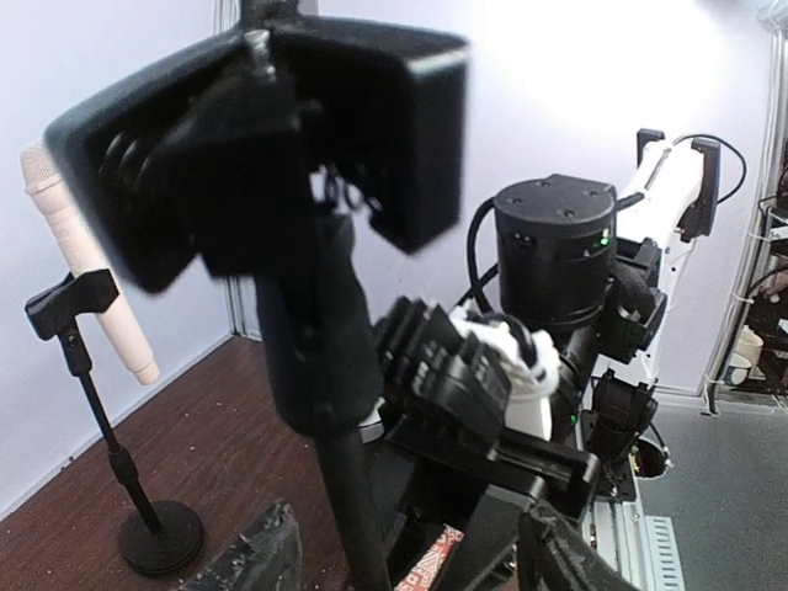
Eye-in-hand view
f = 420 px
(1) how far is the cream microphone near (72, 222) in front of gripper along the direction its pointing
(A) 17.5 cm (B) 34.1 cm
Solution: (A) 17.5 cm
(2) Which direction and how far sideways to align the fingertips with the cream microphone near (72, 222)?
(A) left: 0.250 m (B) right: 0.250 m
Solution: (A) left: 0.250 m
